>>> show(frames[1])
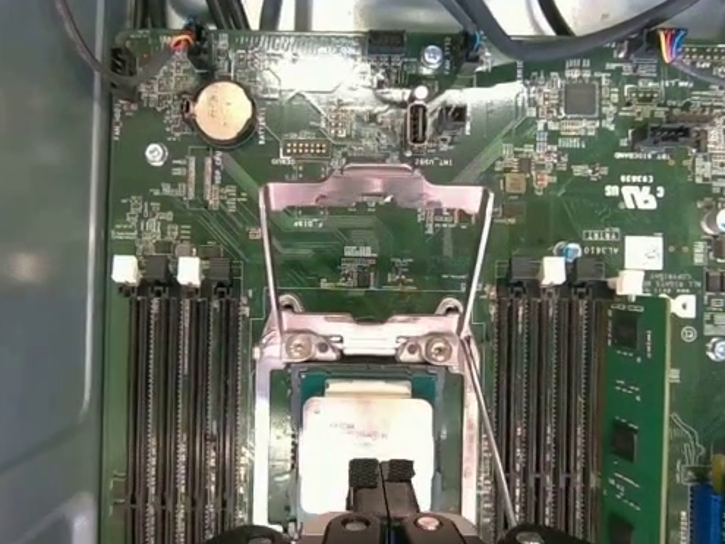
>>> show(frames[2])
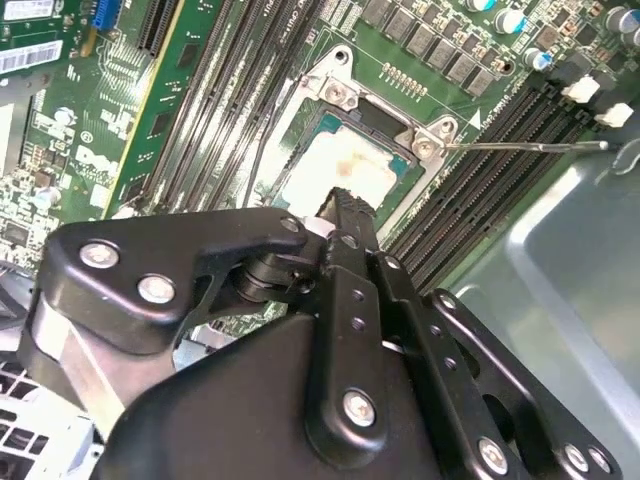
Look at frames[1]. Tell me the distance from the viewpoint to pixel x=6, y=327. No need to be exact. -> Approx. 15 cm.
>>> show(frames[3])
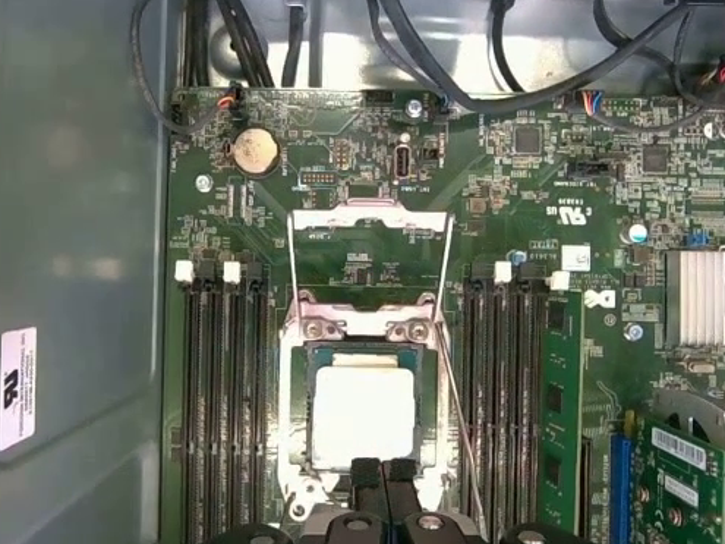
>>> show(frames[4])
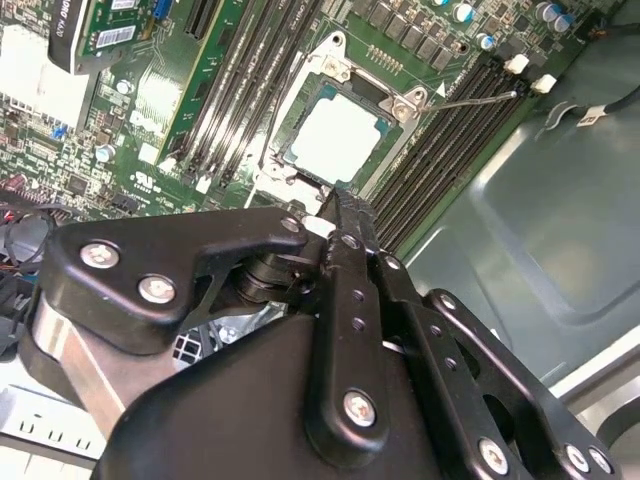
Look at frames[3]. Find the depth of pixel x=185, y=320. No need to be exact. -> Approx. 26 cm.
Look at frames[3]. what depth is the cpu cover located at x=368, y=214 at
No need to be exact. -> Approx. 26 cm.
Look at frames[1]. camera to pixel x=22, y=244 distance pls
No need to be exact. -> Approx. 15 cm.
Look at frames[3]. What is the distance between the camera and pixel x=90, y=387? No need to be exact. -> Approx. 19 cm.
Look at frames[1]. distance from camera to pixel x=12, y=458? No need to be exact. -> Approx. 15 cm.
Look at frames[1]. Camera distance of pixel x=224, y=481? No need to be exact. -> Approx. 20 cm.
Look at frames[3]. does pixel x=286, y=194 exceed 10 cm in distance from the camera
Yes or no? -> Yes.
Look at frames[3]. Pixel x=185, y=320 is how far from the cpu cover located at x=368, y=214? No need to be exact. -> Approx. 9 cm.
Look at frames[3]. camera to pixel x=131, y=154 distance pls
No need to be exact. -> Approx. 22 cm.
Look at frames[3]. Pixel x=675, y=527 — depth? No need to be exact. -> Approx. 22 cm.
